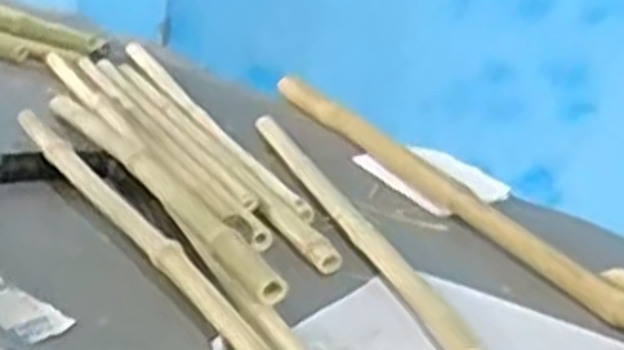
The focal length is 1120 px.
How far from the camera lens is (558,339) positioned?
2.640 ft

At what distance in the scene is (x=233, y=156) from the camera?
40.04 inches

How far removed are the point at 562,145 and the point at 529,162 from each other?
59 mm

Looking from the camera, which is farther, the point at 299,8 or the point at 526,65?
the point at 299,8

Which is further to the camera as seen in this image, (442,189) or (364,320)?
(442,189)

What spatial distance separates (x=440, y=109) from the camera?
180.5 centimetres

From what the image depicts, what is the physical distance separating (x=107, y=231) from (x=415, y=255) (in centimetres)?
25.1

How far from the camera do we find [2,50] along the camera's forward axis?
1236 millimetres

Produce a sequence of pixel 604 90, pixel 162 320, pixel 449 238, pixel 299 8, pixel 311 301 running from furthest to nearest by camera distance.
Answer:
pixel 299 8 > pixel 604 90 > pixel 449 238 > pixel 311 301 > pixel 162 320

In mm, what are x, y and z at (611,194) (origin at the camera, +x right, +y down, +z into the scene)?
(406, 27, 1556)

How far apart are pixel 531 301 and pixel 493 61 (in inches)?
34.54

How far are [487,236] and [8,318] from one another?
41.3 cm

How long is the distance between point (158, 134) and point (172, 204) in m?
0.199

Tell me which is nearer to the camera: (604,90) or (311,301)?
(311,301)

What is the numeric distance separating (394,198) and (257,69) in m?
1.036

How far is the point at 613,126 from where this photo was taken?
5.037 feet

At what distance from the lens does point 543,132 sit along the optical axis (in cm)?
161.4

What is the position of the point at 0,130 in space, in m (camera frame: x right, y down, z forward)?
(-0.283, -0.041, 1.000)

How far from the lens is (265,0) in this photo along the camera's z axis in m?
1.996

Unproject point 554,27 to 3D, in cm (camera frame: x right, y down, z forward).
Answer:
(33.4, -20.4, 157.6)

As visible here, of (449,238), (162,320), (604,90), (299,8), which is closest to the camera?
(162,320)

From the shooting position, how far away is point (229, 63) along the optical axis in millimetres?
2033

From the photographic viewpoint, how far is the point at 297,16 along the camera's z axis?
6.464 feet
